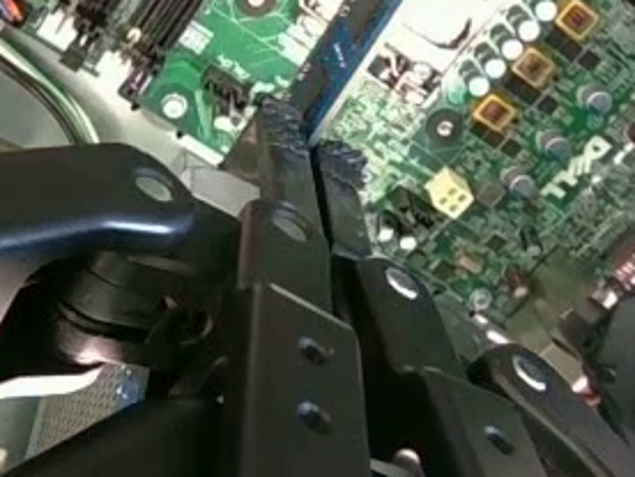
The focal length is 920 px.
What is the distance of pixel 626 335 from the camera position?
274mm

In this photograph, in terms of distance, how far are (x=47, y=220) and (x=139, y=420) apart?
0.095 feet

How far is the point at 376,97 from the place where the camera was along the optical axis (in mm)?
293

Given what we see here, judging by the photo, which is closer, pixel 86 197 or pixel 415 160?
pixel 86 197

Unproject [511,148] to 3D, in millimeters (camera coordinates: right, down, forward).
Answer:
(63, -29, 308)

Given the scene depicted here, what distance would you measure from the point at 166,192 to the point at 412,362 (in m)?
0.04

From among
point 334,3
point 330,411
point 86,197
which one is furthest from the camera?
point 334,3

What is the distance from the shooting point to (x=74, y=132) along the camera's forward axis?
0.28 meters

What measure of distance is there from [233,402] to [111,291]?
0.03 meters

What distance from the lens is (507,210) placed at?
320 millimetres

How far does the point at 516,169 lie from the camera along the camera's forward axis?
308 mm

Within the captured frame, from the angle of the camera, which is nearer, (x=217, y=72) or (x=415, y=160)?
(x=217, y=72)

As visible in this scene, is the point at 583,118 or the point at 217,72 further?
the point at 583,118

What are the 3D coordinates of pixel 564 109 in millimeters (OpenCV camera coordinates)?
(78, -41, 301)

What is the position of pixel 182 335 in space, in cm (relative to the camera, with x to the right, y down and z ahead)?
(-1.7, 1.2, 11.1)

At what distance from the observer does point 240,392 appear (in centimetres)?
8.5

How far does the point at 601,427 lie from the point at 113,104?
8.46 inches

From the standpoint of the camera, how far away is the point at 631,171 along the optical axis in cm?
31.6

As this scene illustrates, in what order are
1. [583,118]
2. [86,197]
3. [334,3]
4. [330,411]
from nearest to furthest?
[330,411] → [86,197] → [334,3] → [583,118]

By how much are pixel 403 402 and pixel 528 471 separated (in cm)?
1.6

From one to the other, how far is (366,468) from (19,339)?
0.164 feet

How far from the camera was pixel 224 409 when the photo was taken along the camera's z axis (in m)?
0.09

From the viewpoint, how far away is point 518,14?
0.926ft
